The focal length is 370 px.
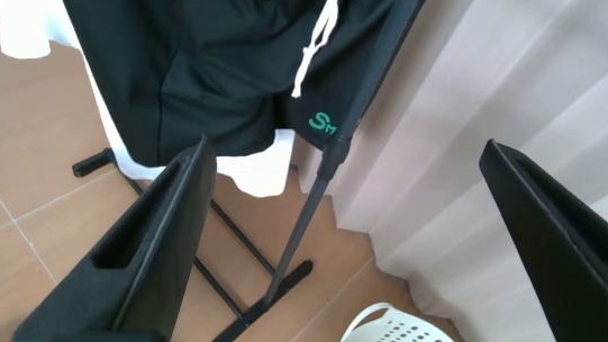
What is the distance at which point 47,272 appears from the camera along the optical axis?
105.2cm

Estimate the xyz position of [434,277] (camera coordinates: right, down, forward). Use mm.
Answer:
(419, 342, 1147)

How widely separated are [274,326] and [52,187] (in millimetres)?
830

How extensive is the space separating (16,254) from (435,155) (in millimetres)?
1193

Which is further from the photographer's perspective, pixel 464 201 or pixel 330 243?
pixel 330 243

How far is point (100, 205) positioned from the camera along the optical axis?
118.9cm

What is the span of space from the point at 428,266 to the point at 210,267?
69.1 centimetres

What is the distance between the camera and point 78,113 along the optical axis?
1355mm

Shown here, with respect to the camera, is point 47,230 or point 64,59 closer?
point 47,230

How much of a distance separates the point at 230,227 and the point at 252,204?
0.381ft

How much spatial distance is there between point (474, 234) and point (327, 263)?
500 millimetres

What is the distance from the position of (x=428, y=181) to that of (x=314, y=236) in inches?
18.78

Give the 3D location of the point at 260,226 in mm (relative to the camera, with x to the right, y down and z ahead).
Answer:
(-148, 191, 1256)

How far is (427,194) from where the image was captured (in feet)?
3.34

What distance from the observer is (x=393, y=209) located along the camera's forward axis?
46.23 inches

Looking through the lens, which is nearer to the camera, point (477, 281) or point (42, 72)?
point (477, 281)

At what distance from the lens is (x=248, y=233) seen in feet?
4.05

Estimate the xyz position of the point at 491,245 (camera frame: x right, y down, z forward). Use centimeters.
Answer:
(49.2, 19.6, 92.8)

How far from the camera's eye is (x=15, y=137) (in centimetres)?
124.9

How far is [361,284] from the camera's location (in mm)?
1238

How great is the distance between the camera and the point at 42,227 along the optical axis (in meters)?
1.11
